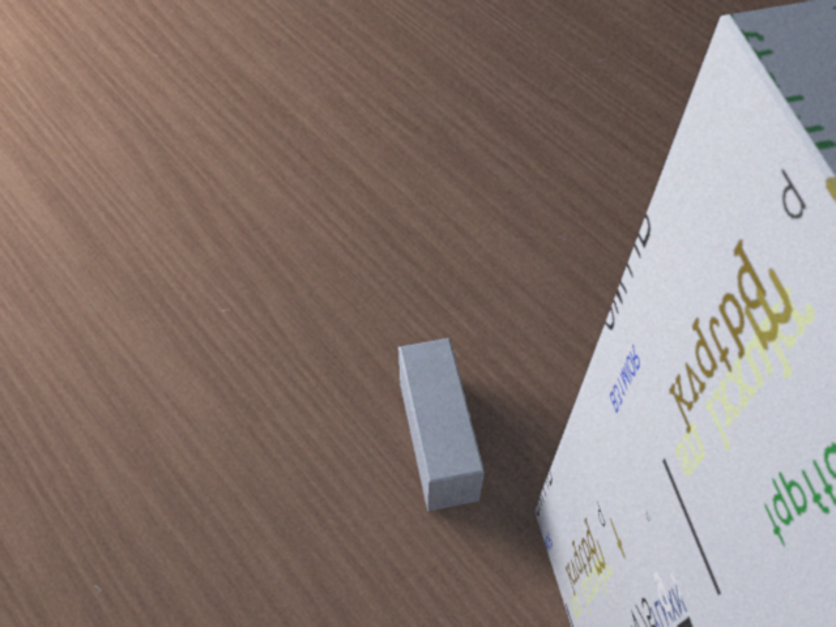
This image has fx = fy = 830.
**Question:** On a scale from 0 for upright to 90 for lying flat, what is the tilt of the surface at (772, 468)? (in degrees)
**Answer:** 0

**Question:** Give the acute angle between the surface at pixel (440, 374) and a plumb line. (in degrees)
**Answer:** 90

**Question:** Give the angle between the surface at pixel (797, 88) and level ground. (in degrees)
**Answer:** 0

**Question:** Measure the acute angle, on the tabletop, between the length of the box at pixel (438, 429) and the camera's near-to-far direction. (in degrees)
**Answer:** 11

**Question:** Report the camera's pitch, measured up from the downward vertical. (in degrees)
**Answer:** 31

